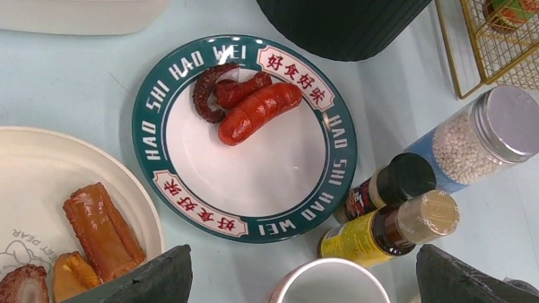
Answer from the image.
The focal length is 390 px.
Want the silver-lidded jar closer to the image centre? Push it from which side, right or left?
right
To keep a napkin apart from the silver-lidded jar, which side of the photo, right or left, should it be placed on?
left
